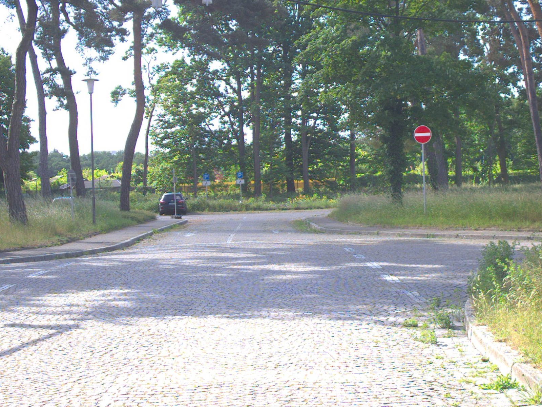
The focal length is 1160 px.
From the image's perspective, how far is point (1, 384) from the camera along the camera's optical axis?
933cm

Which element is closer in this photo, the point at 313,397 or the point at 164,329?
the point at 313,397

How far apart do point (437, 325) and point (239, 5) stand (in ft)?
143

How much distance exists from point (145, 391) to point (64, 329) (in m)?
4.51

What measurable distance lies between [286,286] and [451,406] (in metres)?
9.41

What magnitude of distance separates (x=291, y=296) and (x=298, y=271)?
4.54 metres

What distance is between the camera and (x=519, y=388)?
28.6 feet

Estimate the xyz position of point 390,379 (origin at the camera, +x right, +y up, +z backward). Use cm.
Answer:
(94, -138, -917)

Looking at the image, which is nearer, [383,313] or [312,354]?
[312,354]

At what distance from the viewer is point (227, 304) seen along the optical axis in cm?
1508

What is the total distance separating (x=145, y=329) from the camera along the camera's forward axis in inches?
497

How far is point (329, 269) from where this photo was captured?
20.4 m

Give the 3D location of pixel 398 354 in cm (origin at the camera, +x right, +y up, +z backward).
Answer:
(116, -137, -1060)

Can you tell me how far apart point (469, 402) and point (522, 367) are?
861mm

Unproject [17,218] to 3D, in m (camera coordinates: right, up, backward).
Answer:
(-8.33, -0.49, -38.27)

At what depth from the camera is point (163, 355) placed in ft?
34.8

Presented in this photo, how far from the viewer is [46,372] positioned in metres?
9.93

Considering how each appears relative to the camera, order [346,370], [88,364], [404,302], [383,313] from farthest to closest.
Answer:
[404,302] → [383,313] → [88,364] → [346,370]

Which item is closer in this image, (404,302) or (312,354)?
(312,354)

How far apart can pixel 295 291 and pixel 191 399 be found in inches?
326

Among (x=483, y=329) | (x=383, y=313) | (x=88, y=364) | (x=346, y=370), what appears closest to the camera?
(x=346, y=370)

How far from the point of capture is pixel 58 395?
863cm

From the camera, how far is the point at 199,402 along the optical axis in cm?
825
